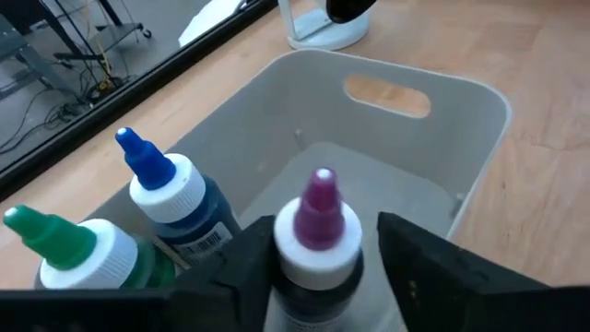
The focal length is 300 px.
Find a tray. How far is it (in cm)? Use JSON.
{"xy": [479, 101], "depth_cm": 15.0}
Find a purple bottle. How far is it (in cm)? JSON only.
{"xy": [318, 231], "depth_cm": 8.2}
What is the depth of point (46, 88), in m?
2.444
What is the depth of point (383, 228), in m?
0.102
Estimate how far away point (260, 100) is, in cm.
19.5
